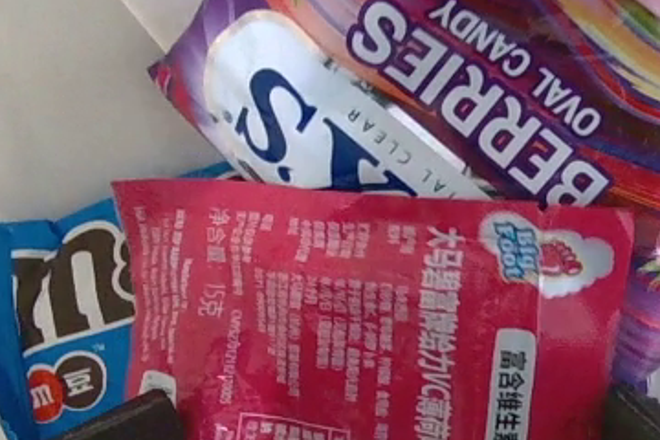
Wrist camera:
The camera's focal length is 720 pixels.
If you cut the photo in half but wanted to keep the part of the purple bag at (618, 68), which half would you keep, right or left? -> right
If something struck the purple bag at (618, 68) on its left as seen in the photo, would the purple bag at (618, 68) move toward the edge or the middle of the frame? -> the edge
